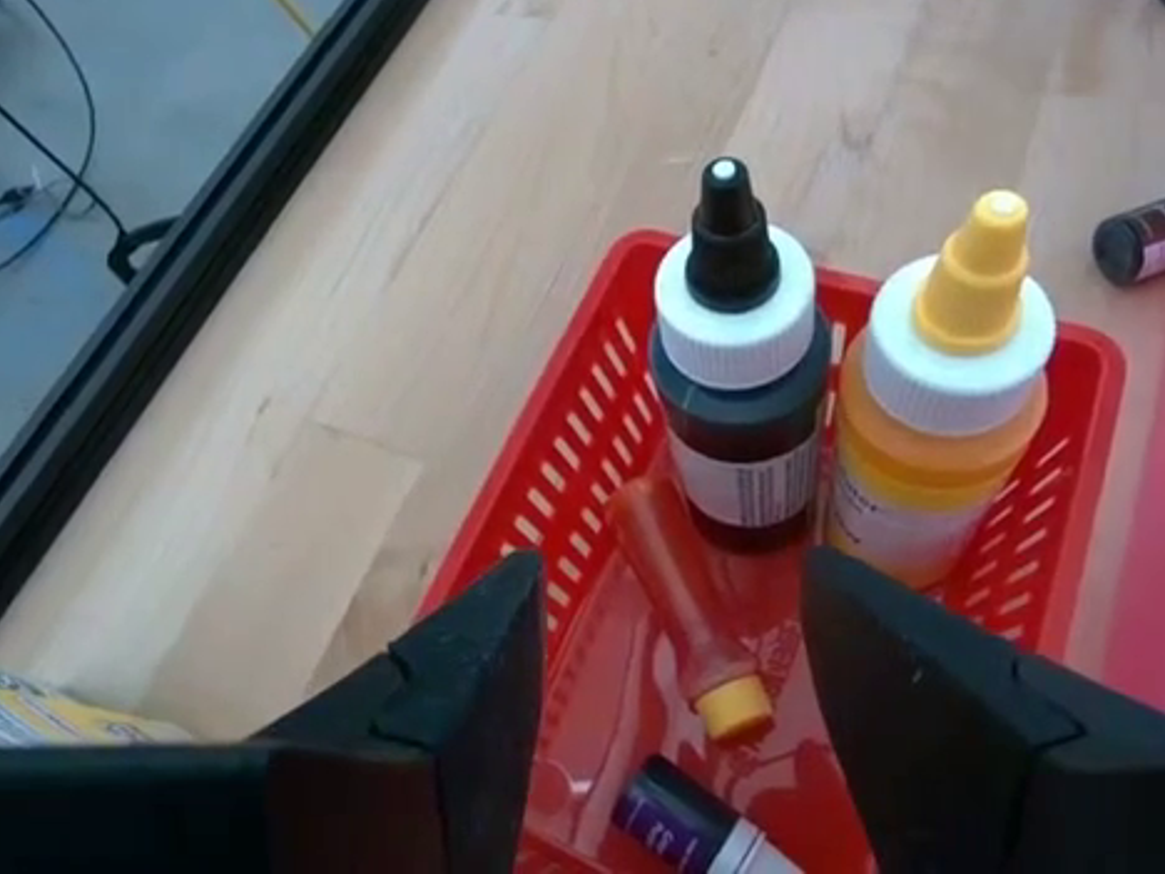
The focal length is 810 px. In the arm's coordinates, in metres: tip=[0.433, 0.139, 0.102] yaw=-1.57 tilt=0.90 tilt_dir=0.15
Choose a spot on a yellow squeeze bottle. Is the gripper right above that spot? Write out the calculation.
Yellow squeeze bottle: pixel (942, 389)
Going straight down, the gripper lands at: (711, 705)
Gap right in the picture: about 0.042 m
Gap up in the picture: about 0.026 m
Picture right, in the arm's axes = (cos(yaw), sin(yaw)) = (cos(-1.57), sin(-1.57)) = (0.001, -1.000)
Picture up, in the arm's axes = (-sin(yaw), cos(yaw)) = (1.000, 0.001)
Move = gap right * picture right + gap up * picture up = 0.042 * (0.001, -1.000) + 0.026 * (1.000, 0.001) = (0.026, -0.042) m
Goal = tip + move = (0.433, 0.139) + (0.026, -0.042) = (0.459, 0.097) m
Length of the move = sqrt(0.026^2 + (-0.042)^2) = 0.049 m
Lined up (within 0.02 m)? 0.049 >= 0.02, so no
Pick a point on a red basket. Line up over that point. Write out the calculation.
Red basket: pixel (588, 439)
Going straight down, the gripper lands at: (711, 705)
Gap right in the picture: about -0.024 m
Gap up in the picture: about 0.060 m
Picture right, in the arm's axes = (cos(yaw), sin(yaw)) = (cos(-1.57), sin(-1.57)) = (0.001, -1.000)
Picture up, in the arm's axes = (-sin(yaw), cos(yaw)) = (1.000, 0.001)
Move = gap right * picture right + gap up * picture up = -0.024 * (0.001, -1.000) + 0.060 * (1.000, 0.001) = (0.060, 0.024) m
Goal = tip + move = (0.433, 0.139) + (0.060, 0.024) = (0.493, 0.163) m
Length of the move = sqrt(0.060^2 + 0.024^2) = 0.065 m
Already lined up (within 0.02 m)? 0.065 >= 0.02, so no
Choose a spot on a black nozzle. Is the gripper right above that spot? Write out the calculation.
Black nozzle: pixel (733, 252)
Going straight down, the gripper lands at: (711, 705)
Gap right in the picture: about 0.014 m
Gap up in the picture: about 0.046 m
Picture right, in the arm's axes = (cos(yaw), sin(yaw)) = (cos(-1.57), sin(-1.57)) = (0.001, -1.000)
Picture up, in the arm's axes = (-sin(yaw), cos(yaw)) = (1.000, 0.001)
Move = gap right * picture right + gap up * picture up = 0.014 * (0.001, -1.000) + 0.046 * (1.000, 0.001) = (0.046, -0.014) m
Goal = tip + move = (0.433, 0.139) + (0.046, -0.014) = (0.479, 0.125) m
Length of the move = sqrt(0.046^2 + (-0.014)^2) = 0.048 m
Lined up (within 0.02 m)? 0.048 >= 0.02, so no
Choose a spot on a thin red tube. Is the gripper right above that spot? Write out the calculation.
Thin red tube: pixel (685, 608)
Going straight down, the gripper lands at: (711, 705)
Gap right in the picture: about -0.004 m
Gap up in the picture: about 0.022 m
Picture right, in the arm's axes = (cos(yaw), sin(yaw)) = (cos(-1.57), sin(-1.57)) = (0.001, -1.000)
Picture up, in the arm's axes = (-sin(yaw), cos(yaw)) = (1.000, 0.001)
Move = gap right * picture right + gap up * picture up = -0.004 * (0.001, -1.000) + 0.022 * (1.000, 0.001) = (0.022, 0.004) m
Goal = tip + move = (0.433, 0.139) + (0.022, 0.004) = (0.455, 0.143) m
Length of the move = sqrt(0.022^2 + 0.004^2) = 0.022 m
Lined up (within 0.02 m)? 0.022 >= 0.02, so no
